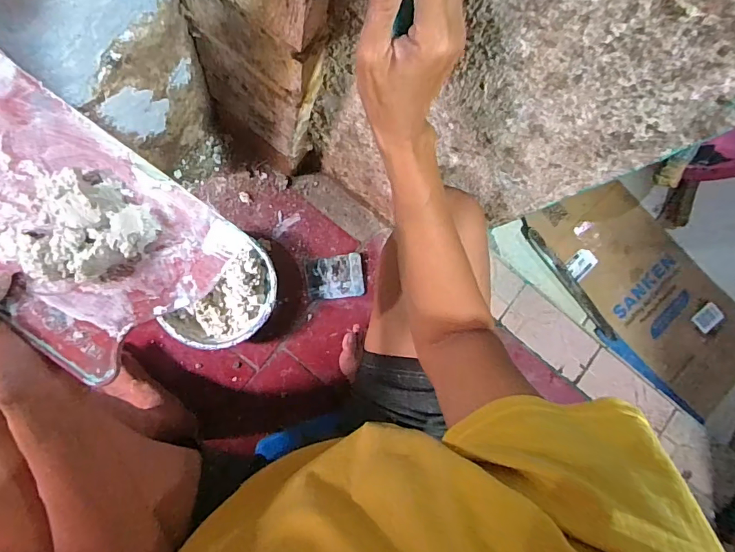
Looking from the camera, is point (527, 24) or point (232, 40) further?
point (232, 40)

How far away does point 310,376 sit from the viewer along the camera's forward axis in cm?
78.3

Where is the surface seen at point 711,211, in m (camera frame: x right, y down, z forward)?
(0.860, -0.162, 1.169)

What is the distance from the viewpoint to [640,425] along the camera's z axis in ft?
0.952

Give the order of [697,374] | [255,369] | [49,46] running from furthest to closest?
[697,374] → [255,369] → [49,46]

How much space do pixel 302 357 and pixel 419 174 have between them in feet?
1.680

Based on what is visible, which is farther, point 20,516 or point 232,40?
point 232,40

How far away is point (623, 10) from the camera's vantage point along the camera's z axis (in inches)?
10.31

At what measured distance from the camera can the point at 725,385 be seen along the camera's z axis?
1.033 meters

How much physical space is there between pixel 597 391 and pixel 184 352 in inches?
31.04

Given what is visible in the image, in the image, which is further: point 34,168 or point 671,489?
point 34,168

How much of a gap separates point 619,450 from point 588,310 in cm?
83.2

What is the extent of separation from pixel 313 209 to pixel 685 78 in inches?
23.87

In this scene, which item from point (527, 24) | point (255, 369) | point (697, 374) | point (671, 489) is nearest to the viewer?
point (671, 489)

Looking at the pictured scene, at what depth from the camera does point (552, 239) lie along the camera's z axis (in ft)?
3.371

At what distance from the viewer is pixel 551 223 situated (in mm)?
1018

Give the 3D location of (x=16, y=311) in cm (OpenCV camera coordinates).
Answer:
(-23.2, 2.3, 27.4)

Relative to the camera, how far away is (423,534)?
270mm

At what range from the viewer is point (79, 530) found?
308 millimetres

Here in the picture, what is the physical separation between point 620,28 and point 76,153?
1.140 ft

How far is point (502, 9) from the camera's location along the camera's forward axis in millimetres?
308

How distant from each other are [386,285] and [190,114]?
0.441 meters

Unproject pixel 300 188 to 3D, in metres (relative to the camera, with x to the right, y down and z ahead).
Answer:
(-0.126, -0.162, 0.809)
